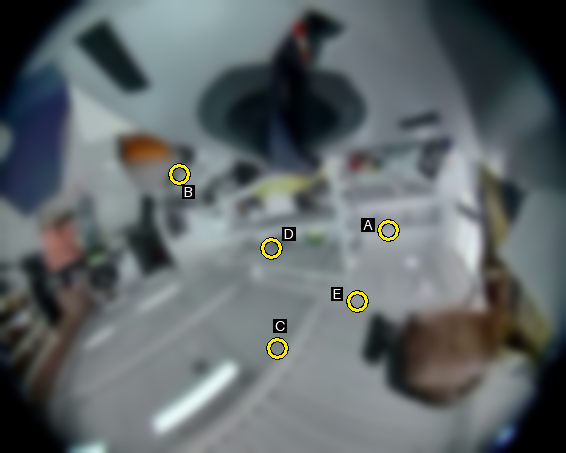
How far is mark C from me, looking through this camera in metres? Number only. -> 1.47
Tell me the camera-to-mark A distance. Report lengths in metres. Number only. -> 5.44
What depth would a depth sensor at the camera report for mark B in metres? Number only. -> 1.60
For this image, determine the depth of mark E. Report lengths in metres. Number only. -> 1.55
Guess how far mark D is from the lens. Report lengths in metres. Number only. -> 2.05
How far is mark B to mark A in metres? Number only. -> 7.85
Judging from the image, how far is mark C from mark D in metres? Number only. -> 1.45
